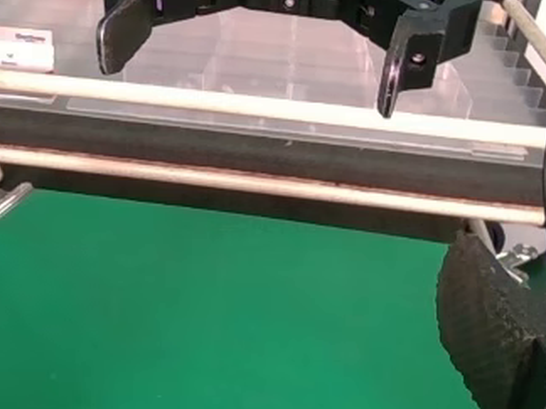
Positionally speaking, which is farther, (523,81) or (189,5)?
(523,81)

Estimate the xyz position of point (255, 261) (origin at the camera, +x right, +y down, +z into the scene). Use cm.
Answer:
(-2.1, 6.0, 77.7)

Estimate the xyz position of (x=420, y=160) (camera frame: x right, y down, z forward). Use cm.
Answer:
(20.1, -6.1, 106.8)

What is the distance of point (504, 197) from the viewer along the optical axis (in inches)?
41.63

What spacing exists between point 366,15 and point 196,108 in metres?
0.76

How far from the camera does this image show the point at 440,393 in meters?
0.66

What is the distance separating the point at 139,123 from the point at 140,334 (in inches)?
19.18

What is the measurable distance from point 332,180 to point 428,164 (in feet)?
0.44

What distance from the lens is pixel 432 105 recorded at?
3.863 feet

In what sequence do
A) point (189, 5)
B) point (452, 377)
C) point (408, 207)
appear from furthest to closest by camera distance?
point (408, 207) → point (452, 377) → point (189, 5)

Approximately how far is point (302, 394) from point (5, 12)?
0.99 metres

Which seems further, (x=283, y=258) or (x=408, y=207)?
(x=408, y=207)

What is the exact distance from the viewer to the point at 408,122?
100.6 centimetres

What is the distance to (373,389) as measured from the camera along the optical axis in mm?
657

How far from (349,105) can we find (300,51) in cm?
20.8

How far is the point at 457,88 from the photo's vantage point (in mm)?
1239

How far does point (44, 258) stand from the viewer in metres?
0.73

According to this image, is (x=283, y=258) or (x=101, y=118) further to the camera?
(x=101, y=118)

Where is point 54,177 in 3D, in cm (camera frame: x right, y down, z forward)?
(-34.2, -4.2, 111.5)

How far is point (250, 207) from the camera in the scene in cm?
108.7

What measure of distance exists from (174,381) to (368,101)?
0.67 metres

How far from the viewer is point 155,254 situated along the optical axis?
2.489ft

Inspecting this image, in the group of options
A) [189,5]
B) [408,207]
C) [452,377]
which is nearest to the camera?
[189,5]
